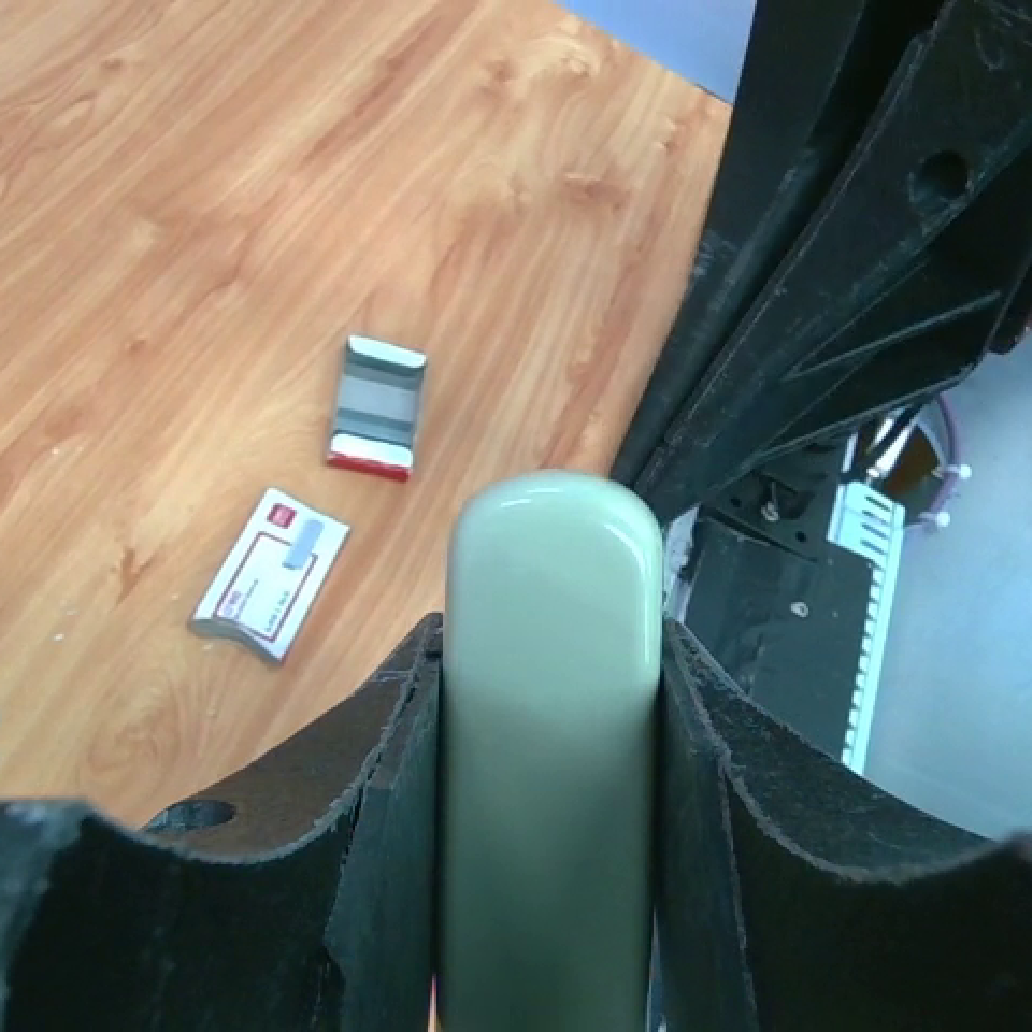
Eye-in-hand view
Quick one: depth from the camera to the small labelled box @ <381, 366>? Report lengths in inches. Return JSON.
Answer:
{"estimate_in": 17.8}
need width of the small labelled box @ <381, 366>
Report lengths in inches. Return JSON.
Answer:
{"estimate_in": 1.5}
